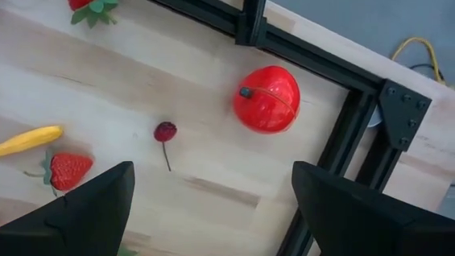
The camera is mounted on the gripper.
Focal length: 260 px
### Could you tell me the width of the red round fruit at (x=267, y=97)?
2.2 in

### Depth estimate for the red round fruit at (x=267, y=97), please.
8.4 in

